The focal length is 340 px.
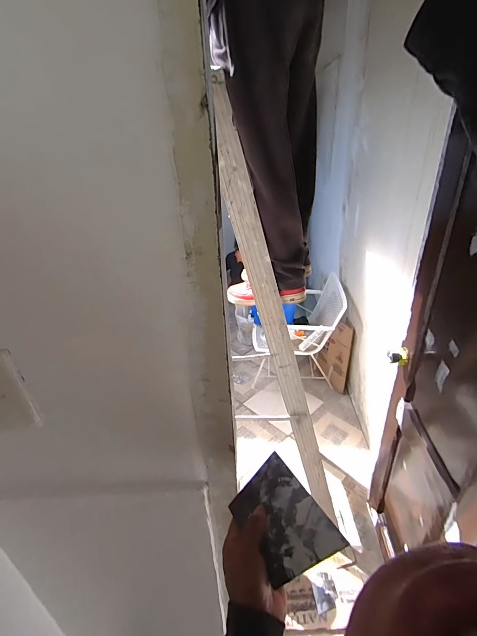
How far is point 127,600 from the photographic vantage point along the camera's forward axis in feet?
3.363

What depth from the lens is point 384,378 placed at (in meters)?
2.197

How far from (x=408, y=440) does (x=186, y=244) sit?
135.5 centimetres

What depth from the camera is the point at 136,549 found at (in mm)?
1053

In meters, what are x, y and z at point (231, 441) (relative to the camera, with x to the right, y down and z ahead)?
(-0.009, 0.174, 0.475)

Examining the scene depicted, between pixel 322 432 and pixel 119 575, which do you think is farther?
pixel 322 432

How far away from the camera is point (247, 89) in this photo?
79.3 cm

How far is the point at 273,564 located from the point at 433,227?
1.003 meters

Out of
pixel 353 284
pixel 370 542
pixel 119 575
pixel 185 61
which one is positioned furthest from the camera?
pixel 353 284

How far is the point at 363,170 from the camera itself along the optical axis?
6.981ft

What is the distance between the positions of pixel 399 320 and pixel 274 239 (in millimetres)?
1319

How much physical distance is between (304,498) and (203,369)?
0.217 m

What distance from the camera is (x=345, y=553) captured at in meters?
1.683

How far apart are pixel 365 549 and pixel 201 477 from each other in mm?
1740

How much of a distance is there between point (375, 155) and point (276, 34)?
137.2cm

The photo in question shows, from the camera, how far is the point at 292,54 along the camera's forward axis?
0.810 metres

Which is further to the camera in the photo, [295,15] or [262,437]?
[262,437]

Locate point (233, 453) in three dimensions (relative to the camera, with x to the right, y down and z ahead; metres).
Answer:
(-0.008, 0.196, 0.488)

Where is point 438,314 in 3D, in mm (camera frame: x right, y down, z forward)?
(660, -11, 1116)

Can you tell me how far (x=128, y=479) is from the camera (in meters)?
0.513

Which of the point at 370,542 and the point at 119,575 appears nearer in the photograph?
the point at 119,575

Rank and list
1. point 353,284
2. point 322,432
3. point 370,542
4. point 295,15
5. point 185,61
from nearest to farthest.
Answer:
point 185,61
point 295,15
point 370,542
point 322,432
point 353,284

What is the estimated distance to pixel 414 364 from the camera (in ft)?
4.127
